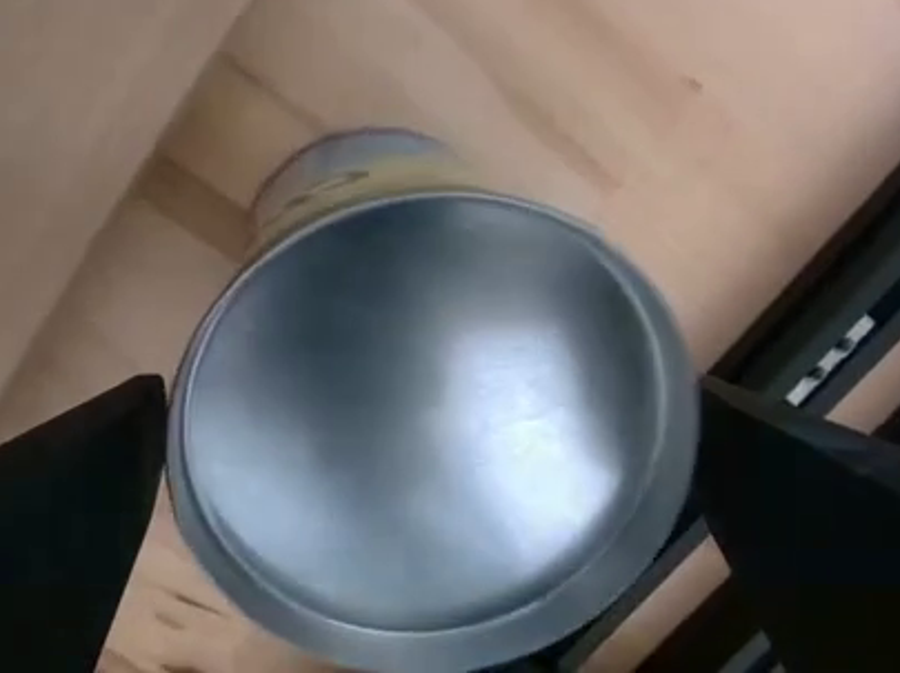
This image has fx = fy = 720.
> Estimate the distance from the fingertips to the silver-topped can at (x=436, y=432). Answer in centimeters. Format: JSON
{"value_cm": 1.2}
